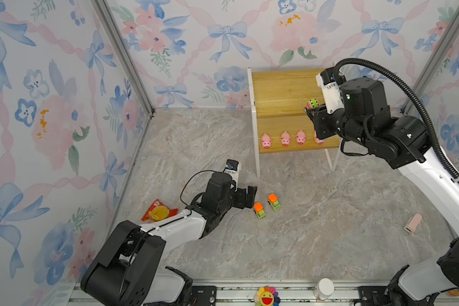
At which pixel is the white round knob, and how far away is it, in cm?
(325, 288), 70.8 cm
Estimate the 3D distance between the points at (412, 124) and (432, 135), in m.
0.040
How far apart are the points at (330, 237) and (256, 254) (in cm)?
24.5
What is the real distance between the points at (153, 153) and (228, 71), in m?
0.450
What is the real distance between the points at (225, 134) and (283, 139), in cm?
33.6
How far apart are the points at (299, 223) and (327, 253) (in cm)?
12.4
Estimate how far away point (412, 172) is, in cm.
43.7
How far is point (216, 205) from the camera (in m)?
0.697
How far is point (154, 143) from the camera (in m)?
1.112
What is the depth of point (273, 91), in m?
0.817
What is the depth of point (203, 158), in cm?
106.2
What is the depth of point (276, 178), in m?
1.007
